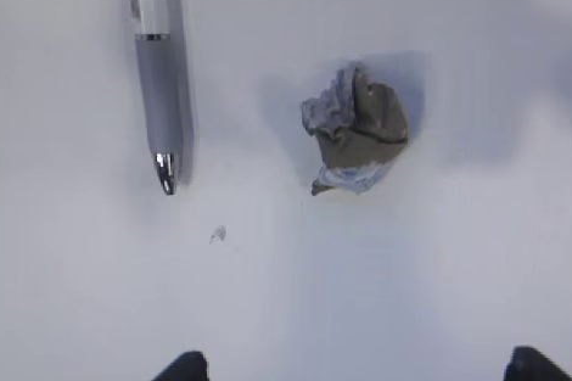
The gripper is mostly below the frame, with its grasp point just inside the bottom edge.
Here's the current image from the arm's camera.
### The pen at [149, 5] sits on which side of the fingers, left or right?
Left.

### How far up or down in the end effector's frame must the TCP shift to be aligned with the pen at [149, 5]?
6.2 centimeters up.

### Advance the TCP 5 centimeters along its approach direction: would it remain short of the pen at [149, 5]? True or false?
True.

